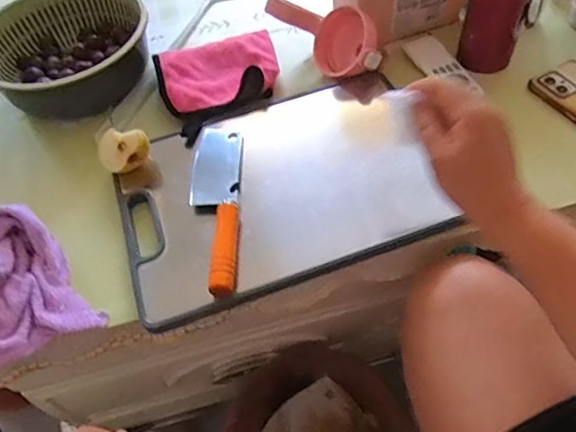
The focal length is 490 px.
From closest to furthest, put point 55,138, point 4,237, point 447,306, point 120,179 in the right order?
1. point 447,306
2. point 4,237
3. point 120,179
4. point 55,138

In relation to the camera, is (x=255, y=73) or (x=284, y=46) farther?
(x=284, y=46)

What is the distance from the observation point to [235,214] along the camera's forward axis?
1.643 ft

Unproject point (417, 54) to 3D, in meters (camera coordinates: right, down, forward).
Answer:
(0.169, -0.211, 0.644)

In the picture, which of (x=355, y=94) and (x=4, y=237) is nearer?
(x=4, y=237)

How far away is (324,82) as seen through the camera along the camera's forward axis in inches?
25.15

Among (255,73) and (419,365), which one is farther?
(255,73)

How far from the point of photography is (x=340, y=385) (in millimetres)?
720

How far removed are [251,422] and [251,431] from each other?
0.47 inches

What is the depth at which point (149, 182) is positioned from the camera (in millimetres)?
586

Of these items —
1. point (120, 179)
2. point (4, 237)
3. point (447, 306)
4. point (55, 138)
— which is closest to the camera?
point (447, 306)

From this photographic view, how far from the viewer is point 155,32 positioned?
0.75 metres

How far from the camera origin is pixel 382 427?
2.254ft

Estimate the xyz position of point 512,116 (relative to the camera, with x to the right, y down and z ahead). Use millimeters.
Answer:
(273, -121, 597)

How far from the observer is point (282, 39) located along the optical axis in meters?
0.70

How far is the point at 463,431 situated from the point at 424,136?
0.26 meters

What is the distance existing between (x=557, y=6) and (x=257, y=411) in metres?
0.71

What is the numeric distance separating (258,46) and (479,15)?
0.28m

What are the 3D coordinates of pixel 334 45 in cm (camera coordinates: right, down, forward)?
(6.1, -22.3, 64.1)

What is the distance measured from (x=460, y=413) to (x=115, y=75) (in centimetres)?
57.1

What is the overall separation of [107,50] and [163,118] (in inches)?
6.12

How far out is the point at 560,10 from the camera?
69.2 cm

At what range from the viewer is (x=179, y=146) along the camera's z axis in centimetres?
60.3
